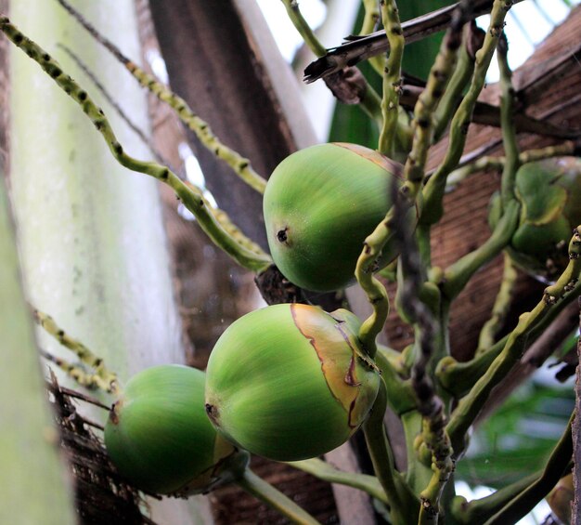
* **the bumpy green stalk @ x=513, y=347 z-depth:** 1.5m
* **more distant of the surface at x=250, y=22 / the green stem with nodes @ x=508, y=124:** The surface at x=250, y=22
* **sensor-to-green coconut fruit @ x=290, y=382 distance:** 1.4m
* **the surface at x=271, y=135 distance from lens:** 2.2m
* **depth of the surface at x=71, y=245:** 2.2m
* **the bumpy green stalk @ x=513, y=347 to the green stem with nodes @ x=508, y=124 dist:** 0.5m
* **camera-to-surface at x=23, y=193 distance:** 2.3m
